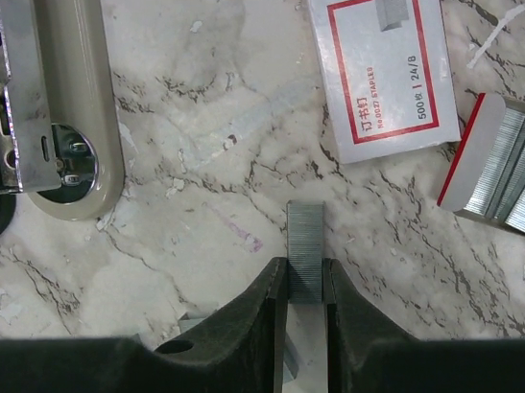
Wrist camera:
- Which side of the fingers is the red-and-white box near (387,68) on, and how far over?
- 2.5 centimetres right.
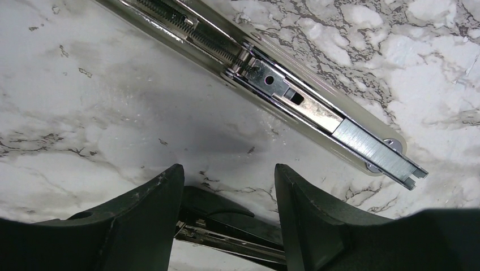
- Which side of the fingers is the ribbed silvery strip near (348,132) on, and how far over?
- 6.6 centimetres right.
